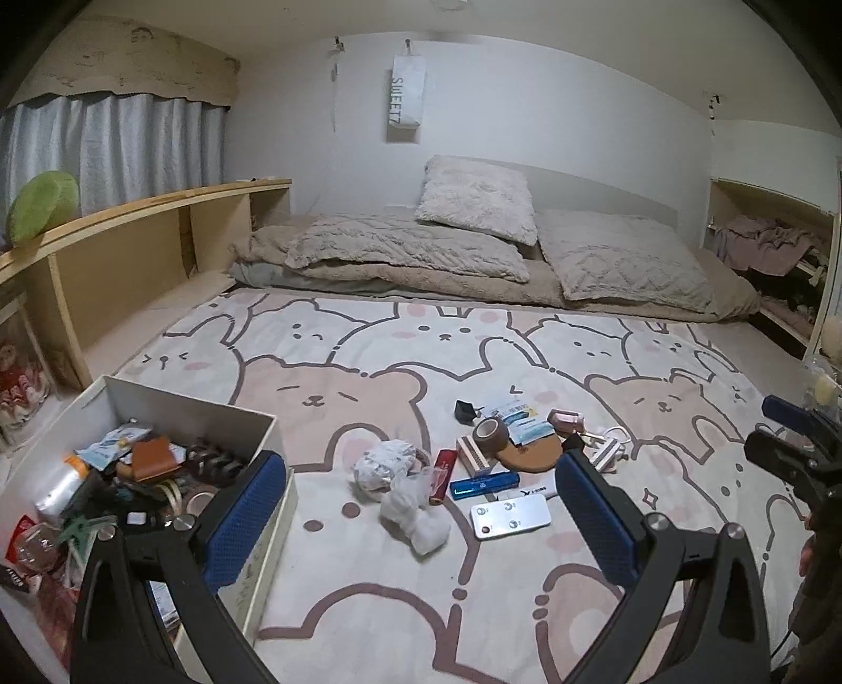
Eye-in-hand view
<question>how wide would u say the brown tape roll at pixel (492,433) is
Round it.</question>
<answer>4 centimetres</answer>
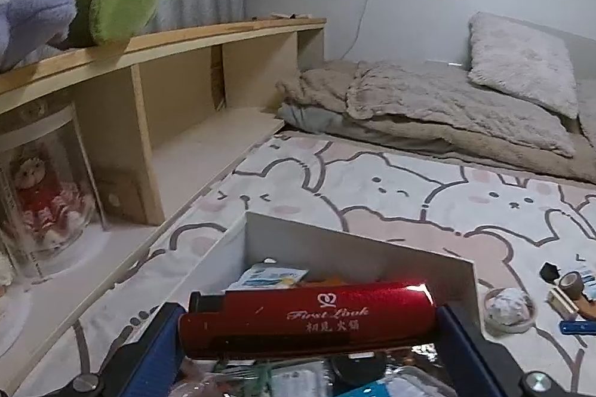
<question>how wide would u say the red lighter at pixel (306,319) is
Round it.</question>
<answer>2 centimetres</answer>
